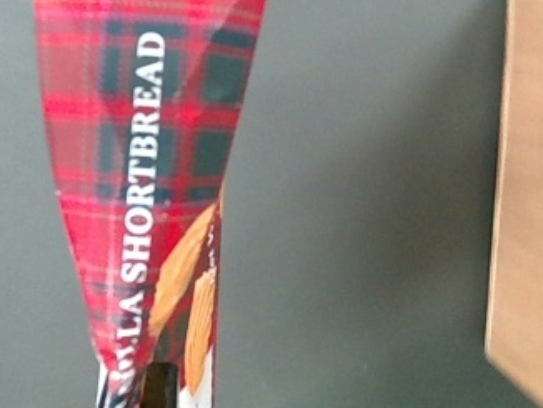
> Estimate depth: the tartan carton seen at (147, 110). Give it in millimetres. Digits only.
101
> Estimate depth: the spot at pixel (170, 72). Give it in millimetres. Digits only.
100
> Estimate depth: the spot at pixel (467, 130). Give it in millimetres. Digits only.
599
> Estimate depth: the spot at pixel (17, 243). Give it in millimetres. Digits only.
547
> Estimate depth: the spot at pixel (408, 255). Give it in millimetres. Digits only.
619
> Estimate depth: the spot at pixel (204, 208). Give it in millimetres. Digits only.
109
